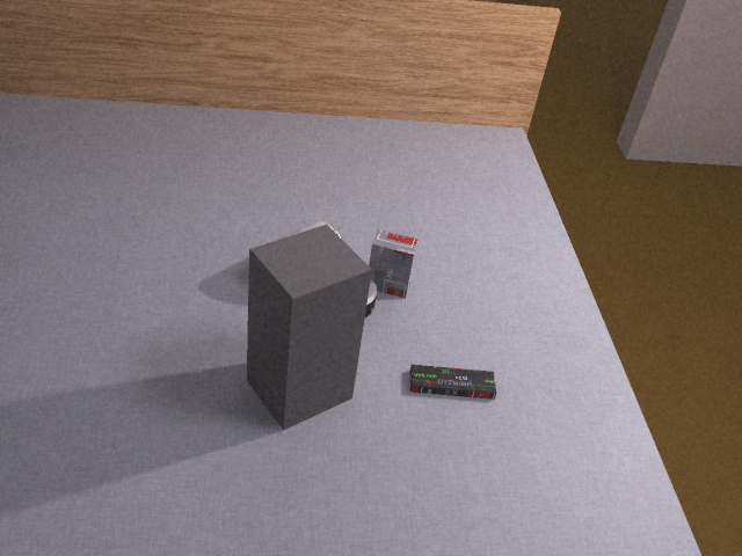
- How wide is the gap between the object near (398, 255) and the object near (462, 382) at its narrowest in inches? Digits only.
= 5.6
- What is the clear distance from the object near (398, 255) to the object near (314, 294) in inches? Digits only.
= 6.1
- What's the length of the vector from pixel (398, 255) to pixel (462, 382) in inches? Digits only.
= 8.0
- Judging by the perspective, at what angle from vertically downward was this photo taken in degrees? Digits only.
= 50
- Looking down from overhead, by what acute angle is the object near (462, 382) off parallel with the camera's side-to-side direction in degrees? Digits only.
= 1
